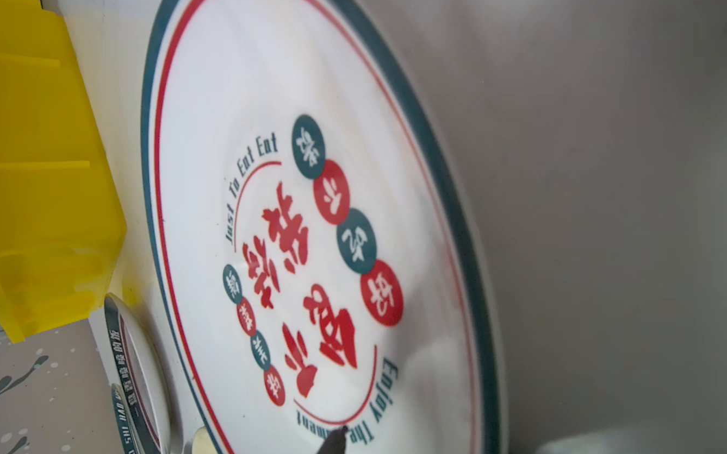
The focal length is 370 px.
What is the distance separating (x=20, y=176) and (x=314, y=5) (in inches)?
14.04

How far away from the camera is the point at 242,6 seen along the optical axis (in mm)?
114

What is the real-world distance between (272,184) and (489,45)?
0.288 feet

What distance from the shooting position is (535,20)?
0.201 feet

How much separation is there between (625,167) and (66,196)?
1.355ft

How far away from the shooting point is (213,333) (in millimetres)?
208

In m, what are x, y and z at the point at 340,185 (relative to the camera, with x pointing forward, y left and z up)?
(0.104, 0.005, 0.011)

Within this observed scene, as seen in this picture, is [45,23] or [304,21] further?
[45,23]

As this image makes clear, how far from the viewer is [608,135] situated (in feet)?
0.18

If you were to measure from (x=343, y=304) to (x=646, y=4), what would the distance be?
0.10 metres

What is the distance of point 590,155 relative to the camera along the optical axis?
59mm

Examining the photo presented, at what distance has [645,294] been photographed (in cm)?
5.7

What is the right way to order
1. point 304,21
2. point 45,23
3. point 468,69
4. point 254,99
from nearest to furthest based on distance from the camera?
point 468,69, point 304,21, point 254,99, point 45,23

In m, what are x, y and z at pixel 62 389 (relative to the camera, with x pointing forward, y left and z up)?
(0.801, 0.582, -0.301)

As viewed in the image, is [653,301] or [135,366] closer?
[653,301]

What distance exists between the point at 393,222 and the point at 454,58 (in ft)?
0.12

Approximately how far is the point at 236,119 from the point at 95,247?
309 mm

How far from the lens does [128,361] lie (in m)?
0.46

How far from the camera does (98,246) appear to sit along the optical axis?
37.9cm

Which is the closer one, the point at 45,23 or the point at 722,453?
the point at 722,453

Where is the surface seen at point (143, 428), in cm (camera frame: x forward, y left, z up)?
(44.4, 24.3, -21.3)

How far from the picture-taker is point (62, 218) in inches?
13.49

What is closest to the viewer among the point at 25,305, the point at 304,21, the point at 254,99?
the point at 304,21
